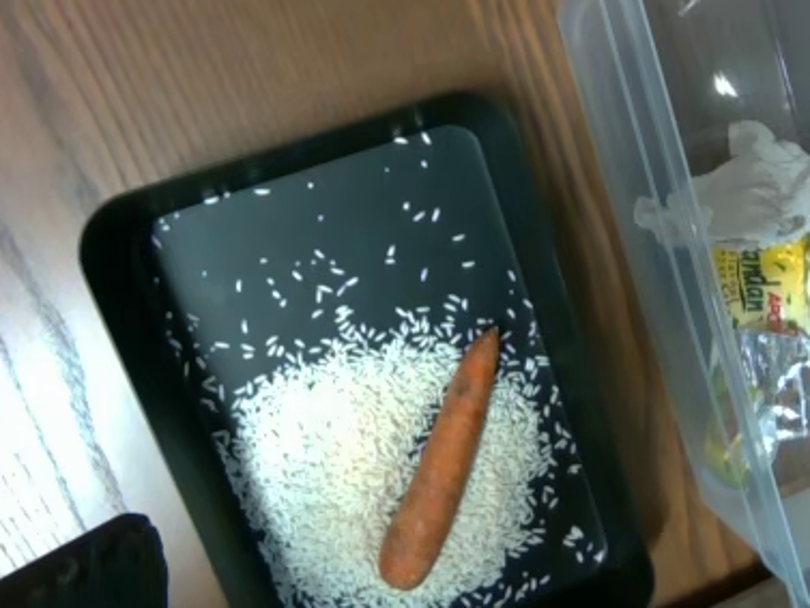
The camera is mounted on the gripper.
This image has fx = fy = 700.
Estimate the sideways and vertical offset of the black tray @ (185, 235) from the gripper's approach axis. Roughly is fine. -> The gripper should go 14cm left and 4cm down.
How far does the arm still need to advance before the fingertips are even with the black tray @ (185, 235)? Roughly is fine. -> Approximately 23cm.
